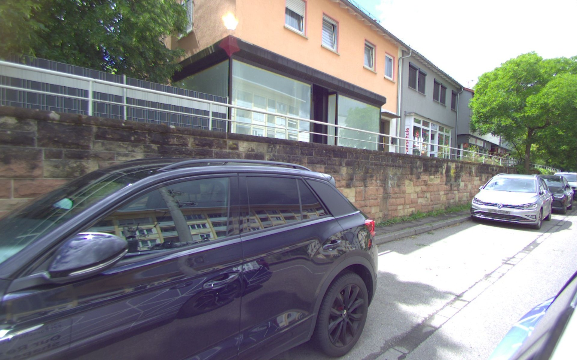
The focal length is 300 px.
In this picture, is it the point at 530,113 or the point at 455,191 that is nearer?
the point at 455,191

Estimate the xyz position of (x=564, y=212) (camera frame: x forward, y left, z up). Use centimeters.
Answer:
(1259, -1183, -147)

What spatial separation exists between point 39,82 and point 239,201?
465 cm

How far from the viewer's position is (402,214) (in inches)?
331

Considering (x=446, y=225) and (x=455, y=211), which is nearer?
(x=446, y=225)

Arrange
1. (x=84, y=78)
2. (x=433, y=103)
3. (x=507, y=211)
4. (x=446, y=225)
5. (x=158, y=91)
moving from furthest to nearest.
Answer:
(x=433, y=103), (x=507, y=211), (x=446, y=225), (x=158, y=91), (x=84, y=78)

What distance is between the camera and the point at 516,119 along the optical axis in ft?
52.6

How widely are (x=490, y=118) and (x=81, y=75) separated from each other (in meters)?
20.5

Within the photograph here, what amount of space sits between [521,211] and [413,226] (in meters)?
3.80

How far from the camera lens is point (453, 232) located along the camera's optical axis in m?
7.61

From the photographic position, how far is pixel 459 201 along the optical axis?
445 inches

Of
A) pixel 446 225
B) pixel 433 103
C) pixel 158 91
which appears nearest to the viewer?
pixel 158 91

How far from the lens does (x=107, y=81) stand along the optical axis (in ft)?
12.1

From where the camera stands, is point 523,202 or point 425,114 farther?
point 425,114

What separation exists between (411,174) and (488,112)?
12212 mm

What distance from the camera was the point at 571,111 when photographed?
52.9 feet

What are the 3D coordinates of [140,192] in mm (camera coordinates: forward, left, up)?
(1513, 732, -77)

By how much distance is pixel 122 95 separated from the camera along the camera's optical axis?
619 centimetres

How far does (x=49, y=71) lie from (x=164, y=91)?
1.26m

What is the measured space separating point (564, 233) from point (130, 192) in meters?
10.5

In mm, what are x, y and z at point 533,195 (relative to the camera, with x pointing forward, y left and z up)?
(8726, -7273, -526)

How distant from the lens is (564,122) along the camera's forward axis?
49.6 feet

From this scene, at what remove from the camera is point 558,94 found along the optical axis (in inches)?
607
